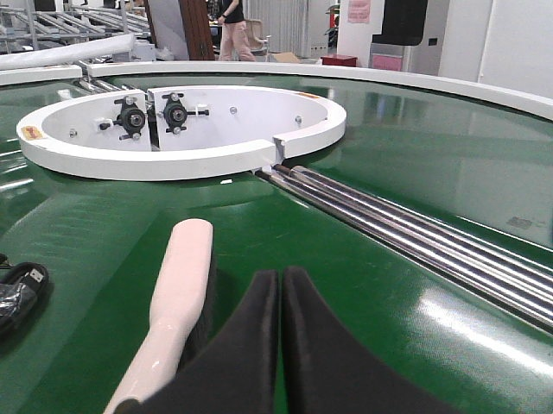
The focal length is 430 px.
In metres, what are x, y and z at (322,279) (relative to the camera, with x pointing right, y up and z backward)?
(0.044, -0.085, -0.415)

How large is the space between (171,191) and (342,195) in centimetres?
24.1

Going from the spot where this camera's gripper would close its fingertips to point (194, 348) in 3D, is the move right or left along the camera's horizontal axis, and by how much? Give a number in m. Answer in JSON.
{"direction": "left", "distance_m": 0.056}

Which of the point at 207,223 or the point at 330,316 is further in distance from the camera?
the point at 207,223

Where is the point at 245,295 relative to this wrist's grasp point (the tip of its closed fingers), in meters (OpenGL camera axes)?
(-0.007, 0.006, 0.023)

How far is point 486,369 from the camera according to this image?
31.3cm

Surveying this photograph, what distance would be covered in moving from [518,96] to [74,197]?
3.515 feet

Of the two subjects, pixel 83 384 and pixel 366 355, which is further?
pixel 83 384

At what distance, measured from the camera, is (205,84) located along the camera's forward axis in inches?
56.92

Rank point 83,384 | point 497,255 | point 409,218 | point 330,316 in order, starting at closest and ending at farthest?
point 330,316 → point 83,384 → point 497,255 → point 409,218

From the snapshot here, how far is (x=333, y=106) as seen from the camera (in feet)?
3.114

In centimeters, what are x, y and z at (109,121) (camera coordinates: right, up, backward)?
(-39.4, 16.8, -100.4)

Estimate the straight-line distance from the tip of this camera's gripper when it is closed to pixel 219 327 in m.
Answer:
0.254

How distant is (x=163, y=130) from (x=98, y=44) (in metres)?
0.980

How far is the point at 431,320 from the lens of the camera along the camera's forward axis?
36.2 cm

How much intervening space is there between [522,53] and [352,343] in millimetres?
3530

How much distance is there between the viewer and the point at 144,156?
625mm

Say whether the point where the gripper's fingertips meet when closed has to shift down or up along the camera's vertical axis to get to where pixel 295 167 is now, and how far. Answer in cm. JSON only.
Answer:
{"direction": "up", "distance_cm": 7.1}

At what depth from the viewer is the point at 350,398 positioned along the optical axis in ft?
0.198

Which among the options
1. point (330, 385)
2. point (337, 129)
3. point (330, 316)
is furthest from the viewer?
point (337, 129)

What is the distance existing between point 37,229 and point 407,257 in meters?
0.420

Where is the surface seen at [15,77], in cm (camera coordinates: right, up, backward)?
(-80.3, 35.4, -131.6)

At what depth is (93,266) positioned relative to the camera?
0.432 m

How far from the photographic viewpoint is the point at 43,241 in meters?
0.476

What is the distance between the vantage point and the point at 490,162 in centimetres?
73.7

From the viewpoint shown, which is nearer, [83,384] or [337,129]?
[83,384]

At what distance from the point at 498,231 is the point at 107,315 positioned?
43.7 cm
